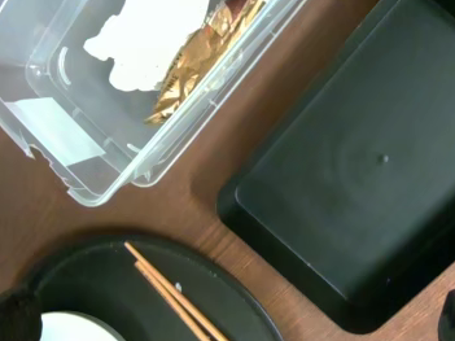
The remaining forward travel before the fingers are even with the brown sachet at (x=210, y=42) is 309 mm.
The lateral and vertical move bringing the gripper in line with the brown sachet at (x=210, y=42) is 26 mm left and 8 mm up.
